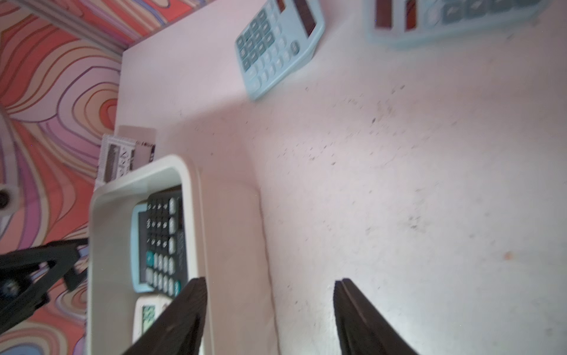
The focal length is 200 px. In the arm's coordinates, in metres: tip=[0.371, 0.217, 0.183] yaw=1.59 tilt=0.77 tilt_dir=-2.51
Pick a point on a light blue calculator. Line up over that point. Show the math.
Light blue calculator: at (276, 42)
Spot straight below the gripper: (343, 240)
Offset right in the image ≈ -0.077 m
Offset up in the image ≈ 0.260 m
Image right, in the arm's axes = (cos(yaw), sin(yaw)) = (cos(1.59), sin(1.59)) = (-0.019, 1.000)
Image up, in the arm's axes = (-sin(yaw), cos(yaw)) = (-1.000, -0.019)
Move = offset right · image right + offset up · image up = -0.077 · (-0.019, 1.000) + 0.260 · (-1.000, -0.019) = (-0.259, -0.082) m
Target = tip + move = (0.371, 0.217) + (-0.259, -0.082) = (0.112, 0.135) m
Distance to move = √((-0.259)² + (-0.082)²) = 0.272 m
Lined up before the move (within 0.02 m)? 0.272 ≥ 0.02, so no
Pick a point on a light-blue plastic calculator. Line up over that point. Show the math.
Light-blue plastic calculator: at (400, 22)
Spot straight below the gripper: (343, 240)
Offset right in the image ≈ 0.074 m
Offset up in the image ≈ 0.218 m
Image right, in the arm's axes = (cos(yaw), sin(yaw)) = (cos(1.59), sin(1.59)) = (-0.019, 1.000)
Image up, in the arm's axes = (-sin(yaw), cos(yaw)) = (-1.000, -0.019)
Move = offset right · image right + offset up · image up = 0.074 · (-0.019, 1.000) + 0.218 · (-1.000, -0.019) = (-0.219, 0.070) m
Target = tip + move = (0.371, 0.217) + (-0.219, 0.070) = (0.152, 0.287) m
Distance to move = √((-0.219)² + 0.070²) = 0.230 m
Lined up before the move (within 0.02 m)? 0.230 ≥ 0.02, so no
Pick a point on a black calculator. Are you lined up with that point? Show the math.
Black calculator: at (166, 256)
Spot straight below the gripper: (343, 240)
Offset right in the image ≈ -0.194 m
Offset up in the image ≈ -0.021 m
Image right, in the arm's axes = (cos(yaw), sin(yaw)) = (cos(1.59), sin(1.59)) = (-0.019, 1.000)
Image up, in the arm's axes = (-sin(yaw), cos(yaw)) = (-1.000, -0.019)
Move = offset right · image right + offset up · image up = -0.194 · (-0.019, 1.000) + (-0.021) · (-1.000, -0.019) = (0.025, -0.194) m
Target = tip + move = (0.371, 0.217) + (0.025, -0.194) = (0.396, 0.023) m
Distance to move = √(0.025² + (-0.194)²) = 0.196 m
Lined up (within 0.02 m)? 0.196 ≥ 0.02, so no
